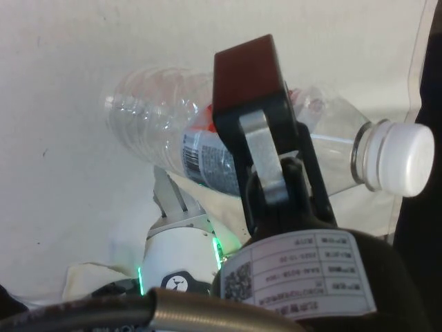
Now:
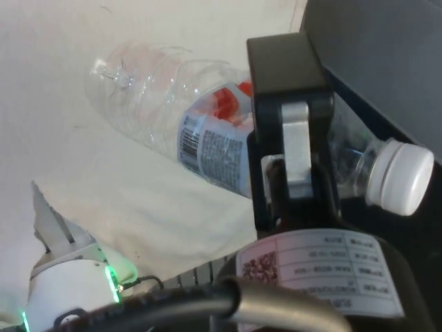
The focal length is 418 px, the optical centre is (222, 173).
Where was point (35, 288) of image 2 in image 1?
[150, 247]
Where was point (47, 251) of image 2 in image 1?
[164, 215]
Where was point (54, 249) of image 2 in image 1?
[170, 214]
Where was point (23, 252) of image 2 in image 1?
[142, 214]
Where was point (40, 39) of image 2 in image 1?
[166, 16]
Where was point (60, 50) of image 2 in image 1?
[183, 27]
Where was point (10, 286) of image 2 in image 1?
[130, 242]
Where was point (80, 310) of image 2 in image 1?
[186, 273]
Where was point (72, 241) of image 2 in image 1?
[185, 210]
